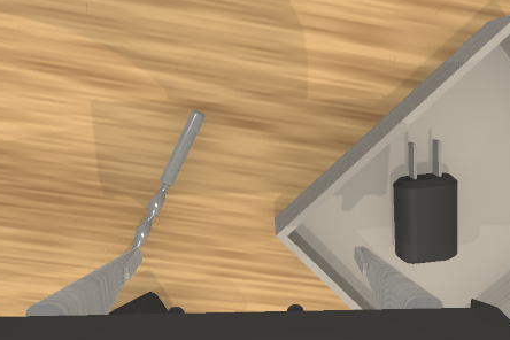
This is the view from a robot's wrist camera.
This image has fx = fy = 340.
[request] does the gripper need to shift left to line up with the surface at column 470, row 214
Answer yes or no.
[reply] No.
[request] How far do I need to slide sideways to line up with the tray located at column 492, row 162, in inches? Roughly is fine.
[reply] Right: 5 inches.
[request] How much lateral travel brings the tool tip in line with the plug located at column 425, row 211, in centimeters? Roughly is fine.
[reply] Right: 9 centimeters.
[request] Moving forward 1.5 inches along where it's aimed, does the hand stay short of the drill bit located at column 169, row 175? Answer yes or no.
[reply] No.
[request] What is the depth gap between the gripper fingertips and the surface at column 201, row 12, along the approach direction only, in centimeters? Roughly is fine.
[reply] 4 centimeters.
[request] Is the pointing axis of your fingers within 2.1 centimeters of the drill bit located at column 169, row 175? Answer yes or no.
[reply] No.
